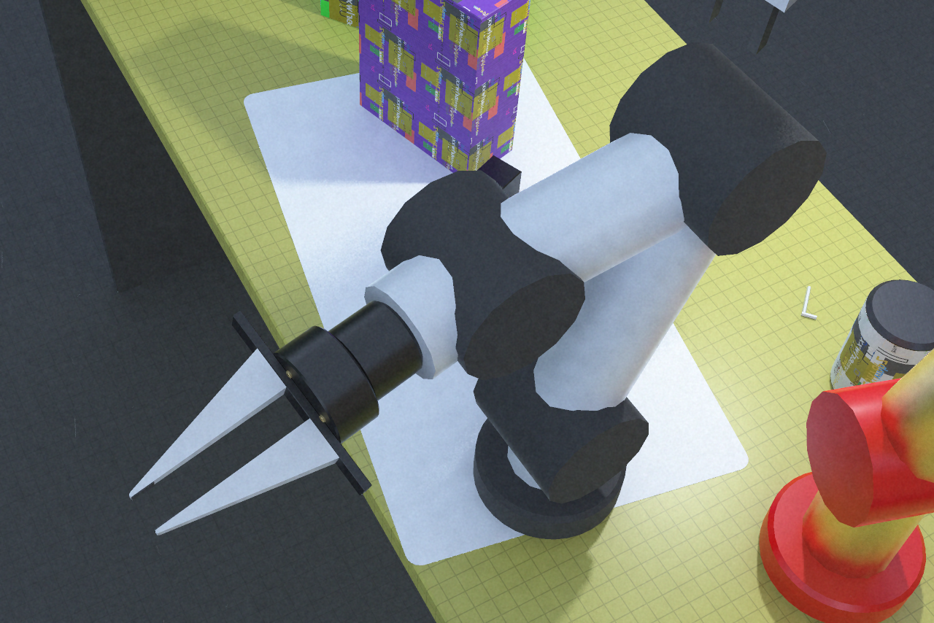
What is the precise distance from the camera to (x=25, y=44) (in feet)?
8.170

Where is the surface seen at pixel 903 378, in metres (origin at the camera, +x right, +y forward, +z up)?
(0.285, 0.812, -0.044)

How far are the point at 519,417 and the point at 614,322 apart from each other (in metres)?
0.120

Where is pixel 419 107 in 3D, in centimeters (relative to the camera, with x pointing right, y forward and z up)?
(-4.7, 121.9, 20.0)

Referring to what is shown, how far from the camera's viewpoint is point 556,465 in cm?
90.7

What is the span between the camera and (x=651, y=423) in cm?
107.6

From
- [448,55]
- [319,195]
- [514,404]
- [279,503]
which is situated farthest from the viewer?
[279,503]

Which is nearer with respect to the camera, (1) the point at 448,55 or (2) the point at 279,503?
(1) the point at 448,55

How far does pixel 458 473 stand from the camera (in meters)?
1.034

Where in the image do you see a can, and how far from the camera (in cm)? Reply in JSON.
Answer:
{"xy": [886, 335], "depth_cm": 101.3}

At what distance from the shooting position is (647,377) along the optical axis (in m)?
1.105

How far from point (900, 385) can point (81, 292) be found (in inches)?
63.54

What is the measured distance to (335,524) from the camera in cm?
188.3

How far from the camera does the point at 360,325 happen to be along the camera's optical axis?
0.768m

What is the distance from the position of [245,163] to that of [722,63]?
58.8 centimetres

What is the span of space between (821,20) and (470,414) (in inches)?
75.78

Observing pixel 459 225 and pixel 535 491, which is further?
pixel 535 491

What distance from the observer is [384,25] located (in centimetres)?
118.1
